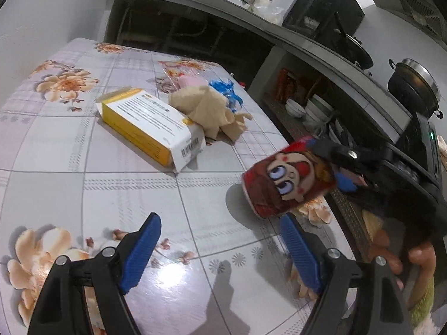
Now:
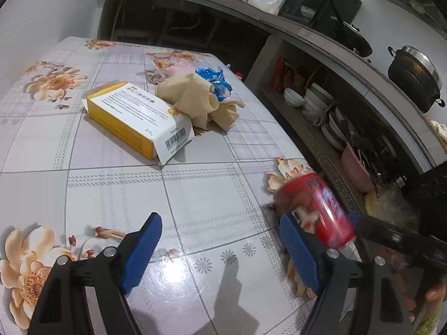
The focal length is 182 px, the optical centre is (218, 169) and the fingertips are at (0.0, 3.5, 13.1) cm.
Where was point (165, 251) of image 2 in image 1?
[182, 254]
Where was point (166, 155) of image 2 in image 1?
[181, 163]
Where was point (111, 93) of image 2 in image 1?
[126, 99]
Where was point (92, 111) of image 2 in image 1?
[108, 116]
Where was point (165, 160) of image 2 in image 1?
[180, 168]
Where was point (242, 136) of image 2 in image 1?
[249, 146]
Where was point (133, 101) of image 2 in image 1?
[148, 109]
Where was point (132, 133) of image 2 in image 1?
[149, 141]
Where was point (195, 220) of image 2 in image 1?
[208, 225]
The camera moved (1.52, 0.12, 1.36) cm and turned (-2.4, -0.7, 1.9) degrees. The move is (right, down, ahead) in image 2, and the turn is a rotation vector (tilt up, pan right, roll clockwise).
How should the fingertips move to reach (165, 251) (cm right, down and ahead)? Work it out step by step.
Same point in image 1: (182, 254)
Lens distortion: too large to triangulate
Depth by eye ~ 13.3 cm
Right of the camera ~ -4.3 cm
Down from the camera ~ 6.7 cm
From the fingertips = (right, down, depth) - fingertips = (-4.3, 6.7, 13.3) - (0.0, 3.5, 13.1) = (-4.3, 3.2, 0.2) cm
Between the fingers? no
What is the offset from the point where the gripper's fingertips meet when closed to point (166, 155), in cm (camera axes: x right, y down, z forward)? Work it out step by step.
Same point in image 1: (181, 163)
Lens distortion: small
Without the rotation = (181, 163) rotated by (2.4, 0.7, -1.9) degrees = (183, 157)
Parallax in x = 183 - 166 = 17 px
Pixels from centre = 183 - 218 = -35 px
Depth = (focal length * move right - pixels from centre * move ahead) / parallax = (182 * 1.52 - (-35) * 1.36) / 17 = (276.64 - (-47.6)) / 17 = 324.24 / 17 = 19.1 cm
Right of the camera = (x - centre x) * depth / focal length = (166 - 218) * 19.1 / 182 = -5.5 cm
Down from the camera = (y - centre y) * depth / focal length = (155 - 169) * 19.1 / 182 = -1.5 cm
From the fingertips = (right, down, depth) - fingertips = (-5.5, -1.5, 19.1) - (0.0, 3.5, 13.1) = (-5.5, -5.0, 6.0) cm
Between the fingers? no
